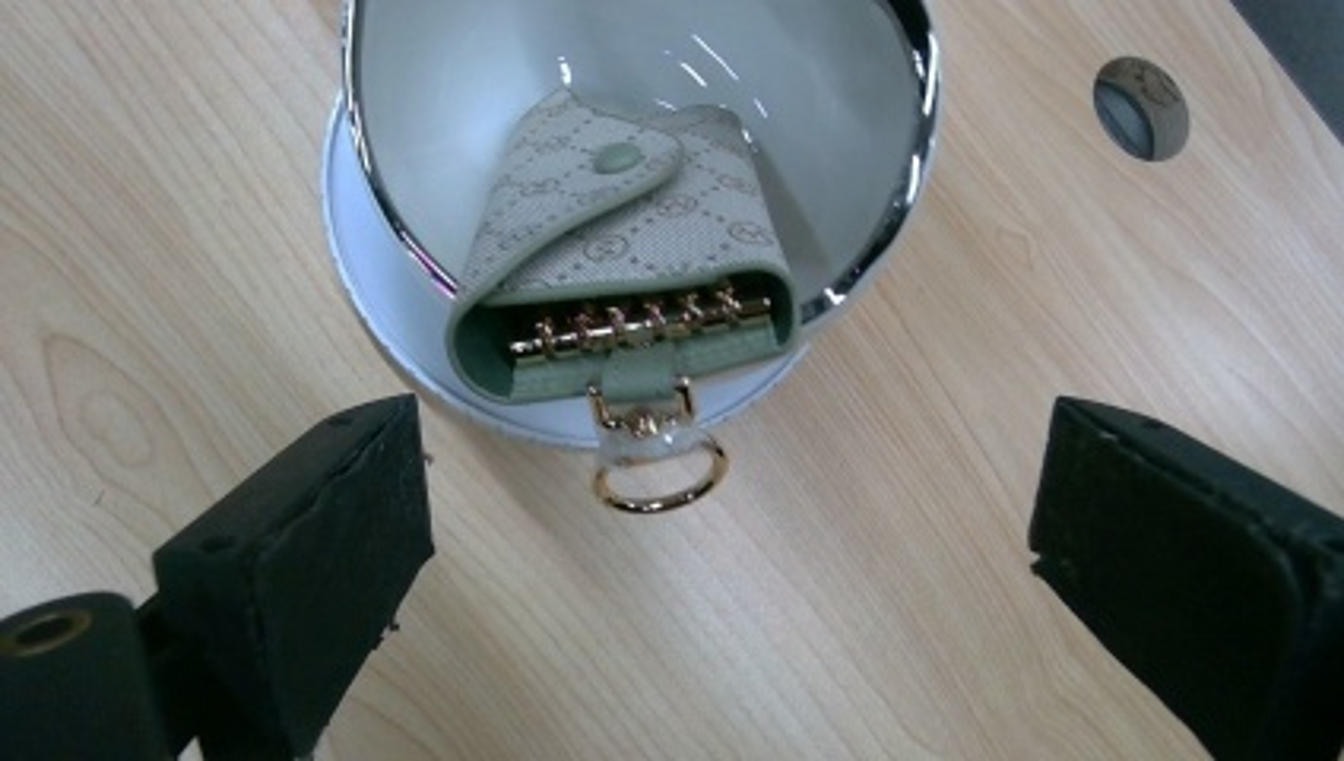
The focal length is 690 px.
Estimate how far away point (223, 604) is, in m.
0.058
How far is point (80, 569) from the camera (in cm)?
18.2
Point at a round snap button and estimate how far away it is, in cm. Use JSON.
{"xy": [619, 156], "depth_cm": 14.3}
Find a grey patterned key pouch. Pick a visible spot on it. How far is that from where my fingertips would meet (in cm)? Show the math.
Where the fingertips would meet: at (724, 433), depth ≈ 11.2 cm
Grey patterned key pouch: at (629, 293), depth ≈ 12.1 cm
Forward = object depth - fingertip depth = 12.1 - 11.2 = 0.9 cm
Right of the fingertips ≈ -1.6 cm
Down from the fingertips ≈ -2.4 cm
Straight-line distance = sqrt(forward^2 + right^2 + down^2) = sqrt(0.9^2 + (-1.6)^2 + (-2.4)^2) = 3.0 cm
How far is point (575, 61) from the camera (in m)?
0.177
